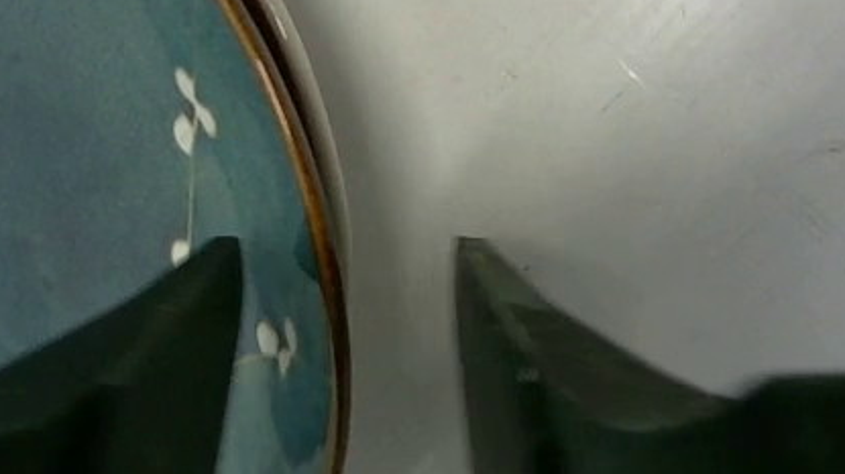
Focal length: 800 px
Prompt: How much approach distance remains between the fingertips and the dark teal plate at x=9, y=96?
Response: 5.6 cm

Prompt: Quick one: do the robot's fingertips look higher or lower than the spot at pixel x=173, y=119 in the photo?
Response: lower

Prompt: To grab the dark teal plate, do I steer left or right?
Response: left

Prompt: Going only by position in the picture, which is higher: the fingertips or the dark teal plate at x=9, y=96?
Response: the dark teal plate at x=9, y=96

